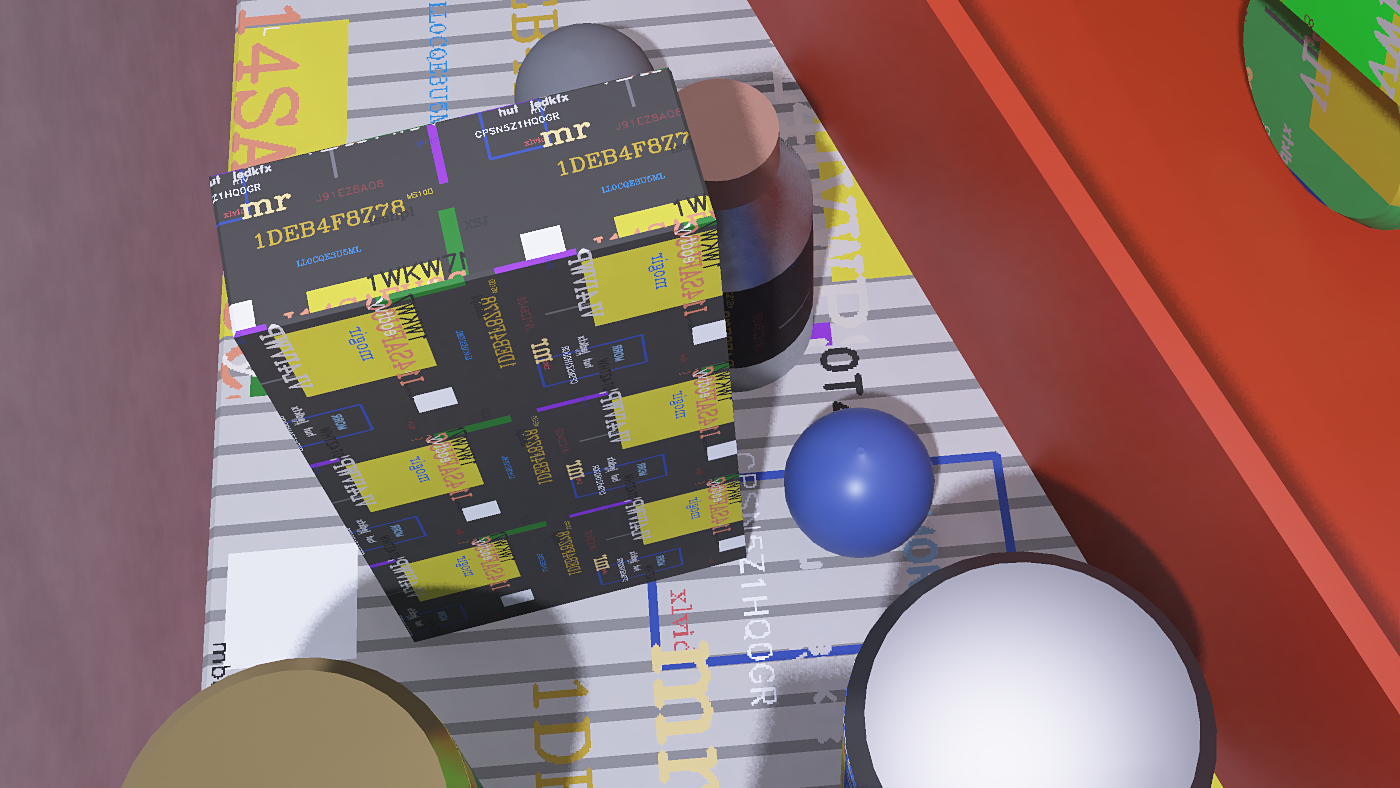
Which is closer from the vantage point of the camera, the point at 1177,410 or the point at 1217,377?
the point at 1177,410

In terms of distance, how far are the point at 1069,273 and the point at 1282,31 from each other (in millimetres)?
138

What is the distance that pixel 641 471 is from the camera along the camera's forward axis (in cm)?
43.8

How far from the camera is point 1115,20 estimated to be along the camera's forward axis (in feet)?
1.880

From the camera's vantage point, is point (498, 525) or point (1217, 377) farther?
point (1217, 377)

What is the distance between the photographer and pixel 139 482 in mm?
1131

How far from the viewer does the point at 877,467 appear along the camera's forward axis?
0.471 meters

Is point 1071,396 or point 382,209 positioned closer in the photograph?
point 382,209

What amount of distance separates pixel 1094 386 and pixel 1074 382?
0.48 inches

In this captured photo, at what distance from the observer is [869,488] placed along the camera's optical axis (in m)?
0.470

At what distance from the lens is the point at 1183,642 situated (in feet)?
1.233

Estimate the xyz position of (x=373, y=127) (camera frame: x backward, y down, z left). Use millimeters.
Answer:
(-574, -83, 101)

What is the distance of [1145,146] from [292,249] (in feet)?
0.969

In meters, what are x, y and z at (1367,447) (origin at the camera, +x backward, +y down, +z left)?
(-0.505, 0.015, -0.182)

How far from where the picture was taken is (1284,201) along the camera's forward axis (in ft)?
1.774

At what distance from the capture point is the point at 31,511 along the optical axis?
95.5cm

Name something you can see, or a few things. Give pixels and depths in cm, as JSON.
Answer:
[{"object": "ball", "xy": [859, 482], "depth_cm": 47.0}]

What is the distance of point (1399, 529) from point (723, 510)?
0.182 metres
